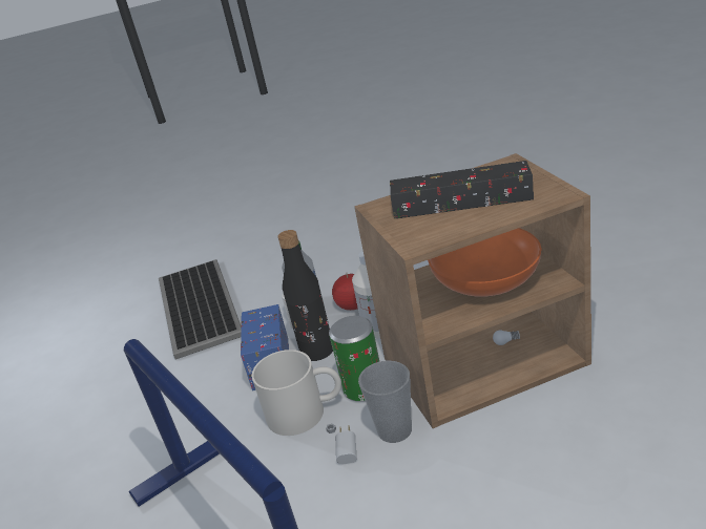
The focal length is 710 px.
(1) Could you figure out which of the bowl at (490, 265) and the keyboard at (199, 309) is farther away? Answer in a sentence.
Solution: Ranking the bowl at (490, 265) and the keyboard at (199, 309) by depth, the farther comes out as the keyboard.
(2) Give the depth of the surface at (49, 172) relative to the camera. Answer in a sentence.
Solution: Measured from the camera, the surface at (49, 172) is 227.5 centimetres away.
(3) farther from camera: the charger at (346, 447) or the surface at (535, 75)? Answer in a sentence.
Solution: Comparing how far the charger at (346, 447) and the surface at (535, 75) are from the camera, the farther is the surface at (535, 75).
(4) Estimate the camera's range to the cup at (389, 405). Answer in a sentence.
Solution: Measured from the camera, the cup at (389, 405) is 96.5 centimetres away.
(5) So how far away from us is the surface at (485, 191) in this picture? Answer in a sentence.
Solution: The estimated depth of the surface at (485, 191) from the camera is 94.7 centimetres.
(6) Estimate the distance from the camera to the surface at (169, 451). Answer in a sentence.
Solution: Along the camera's viewing axis, the surface at (169, 451) is 100.8 centimetres out.
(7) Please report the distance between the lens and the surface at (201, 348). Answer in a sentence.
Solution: In camera coordinates, the surface at (201, 348) has a depth of 128.6 centimetres.
